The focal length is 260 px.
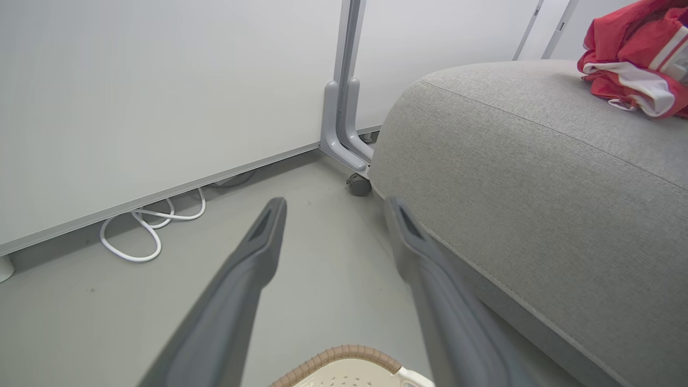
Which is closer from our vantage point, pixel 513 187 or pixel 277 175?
pixel 513 187

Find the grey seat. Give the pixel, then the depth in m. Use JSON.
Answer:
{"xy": [516, 178], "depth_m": 0.315}

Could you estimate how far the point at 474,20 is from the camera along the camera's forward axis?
2.901ft

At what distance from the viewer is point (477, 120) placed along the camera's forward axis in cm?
34.5

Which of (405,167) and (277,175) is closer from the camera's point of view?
(405,167)

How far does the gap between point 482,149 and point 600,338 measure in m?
0.258

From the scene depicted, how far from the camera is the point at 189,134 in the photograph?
47.6 cm

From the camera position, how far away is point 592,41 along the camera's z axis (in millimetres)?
346

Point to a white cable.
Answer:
[158,242]

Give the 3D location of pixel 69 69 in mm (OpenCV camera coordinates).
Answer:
(-360, -152, 322)

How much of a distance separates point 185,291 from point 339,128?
53.6 centimetres

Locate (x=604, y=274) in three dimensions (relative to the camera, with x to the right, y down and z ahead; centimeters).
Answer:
(27.9, 9.6, 26.8)

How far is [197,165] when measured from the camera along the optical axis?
1.699ft

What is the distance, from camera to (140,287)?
0.423 m

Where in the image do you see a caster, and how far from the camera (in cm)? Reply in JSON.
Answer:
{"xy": [358, 185], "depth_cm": 67.6}

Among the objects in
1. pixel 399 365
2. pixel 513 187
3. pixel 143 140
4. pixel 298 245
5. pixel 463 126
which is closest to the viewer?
pixel 399 365

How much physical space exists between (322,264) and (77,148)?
0.433 metres

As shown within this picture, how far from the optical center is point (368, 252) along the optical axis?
544 mm

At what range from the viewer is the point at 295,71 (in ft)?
1.832

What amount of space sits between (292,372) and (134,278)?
1.222 feet
